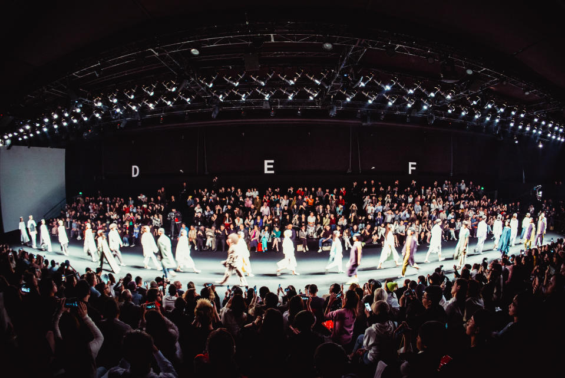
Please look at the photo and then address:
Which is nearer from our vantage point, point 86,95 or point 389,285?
point 389,285

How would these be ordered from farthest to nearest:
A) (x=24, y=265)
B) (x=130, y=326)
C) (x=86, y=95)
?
(x=86, y=95) → (x=24, y=265) → (x=130, y=326)

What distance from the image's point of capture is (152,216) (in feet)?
42.9

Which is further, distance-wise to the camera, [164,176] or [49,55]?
[164,176]

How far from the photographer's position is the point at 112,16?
5.36 metres

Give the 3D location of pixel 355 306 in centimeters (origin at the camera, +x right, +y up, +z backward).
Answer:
(89, -144, -318)

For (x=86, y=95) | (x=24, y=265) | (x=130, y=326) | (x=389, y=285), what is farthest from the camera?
(x=86, y=95)

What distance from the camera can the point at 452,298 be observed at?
140 inches

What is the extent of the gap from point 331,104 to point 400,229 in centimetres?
623

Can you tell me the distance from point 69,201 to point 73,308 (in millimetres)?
19369

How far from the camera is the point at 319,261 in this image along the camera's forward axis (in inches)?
368

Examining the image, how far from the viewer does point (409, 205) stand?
12.4 m

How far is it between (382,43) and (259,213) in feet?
28.9

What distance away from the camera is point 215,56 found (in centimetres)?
830

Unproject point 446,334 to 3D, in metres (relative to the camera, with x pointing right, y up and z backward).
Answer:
(1.30, -1.15, -2.06)

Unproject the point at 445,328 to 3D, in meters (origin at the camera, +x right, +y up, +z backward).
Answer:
(1.31, -1.12, -2.09)

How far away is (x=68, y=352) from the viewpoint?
2074mm

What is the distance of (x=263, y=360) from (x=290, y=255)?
610 cm

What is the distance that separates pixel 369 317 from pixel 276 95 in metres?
9.91

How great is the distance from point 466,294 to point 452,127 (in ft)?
47.5

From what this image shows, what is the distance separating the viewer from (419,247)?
35.5 ft

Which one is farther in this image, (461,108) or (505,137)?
(505,137)

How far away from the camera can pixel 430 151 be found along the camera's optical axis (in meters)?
15.5
